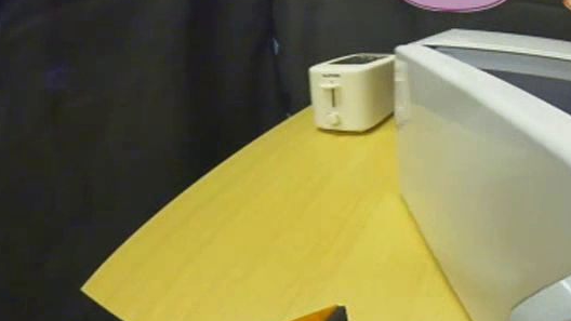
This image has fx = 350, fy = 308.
Input: What distance separates the spot at [313, 292] from the camera?
Output: 33.0cm
Input: What distance separates the spot at [246, 212] from the camera?
Output: 48.5cm
Input: What distance separates the spot at [300, 299] from the camera?
Output: 32.5cm
